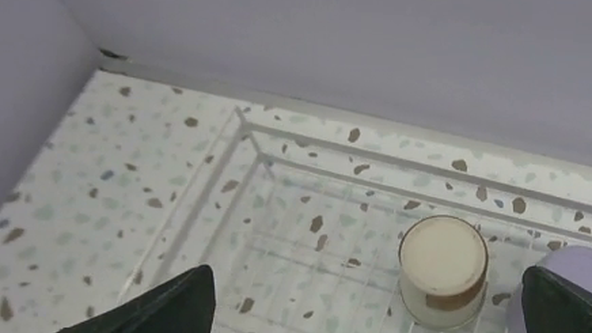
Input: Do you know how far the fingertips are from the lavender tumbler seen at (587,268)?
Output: Approx. 26.4 cm
